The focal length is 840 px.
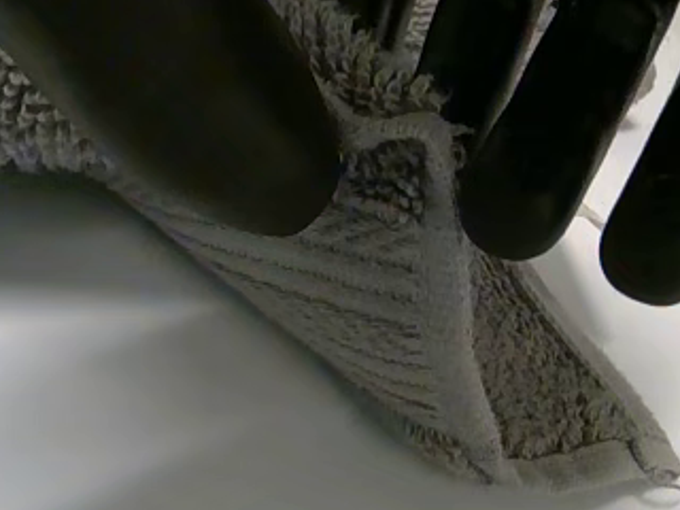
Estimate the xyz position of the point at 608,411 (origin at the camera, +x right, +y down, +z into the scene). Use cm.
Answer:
(5.2, 3.0, 15.8)

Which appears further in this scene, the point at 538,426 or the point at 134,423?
the point at 538,426

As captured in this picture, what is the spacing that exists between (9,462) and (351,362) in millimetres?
55

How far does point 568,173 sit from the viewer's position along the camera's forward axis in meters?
0.11

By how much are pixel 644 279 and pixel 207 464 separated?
0.225ft

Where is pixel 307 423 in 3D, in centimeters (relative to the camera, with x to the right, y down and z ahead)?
(-0.5, 2.8, 13.8)

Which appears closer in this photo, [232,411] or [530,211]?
[530,211]

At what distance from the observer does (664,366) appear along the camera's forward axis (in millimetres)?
191

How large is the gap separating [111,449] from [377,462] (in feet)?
0.14

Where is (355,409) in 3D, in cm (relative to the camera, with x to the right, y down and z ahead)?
(0.3, 2.7, 14.4)

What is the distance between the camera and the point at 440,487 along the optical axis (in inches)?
5.38

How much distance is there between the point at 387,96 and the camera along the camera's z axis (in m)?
0.12

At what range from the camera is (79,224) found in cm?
15.7

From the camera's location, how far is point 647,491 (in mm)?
154

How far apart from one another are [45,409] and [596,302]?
13.3 centimetres

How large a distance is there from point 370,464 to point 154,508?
0.04m

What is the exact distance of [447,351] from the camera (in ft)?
0.43

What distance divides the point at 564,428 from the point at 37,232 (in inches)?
3.99

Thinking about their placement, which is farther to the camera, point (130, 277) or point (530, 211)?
point (130, 277)

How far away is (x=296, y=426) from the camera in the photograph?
0.14 meters

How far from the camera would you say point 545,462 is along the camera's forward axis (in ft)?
0.48
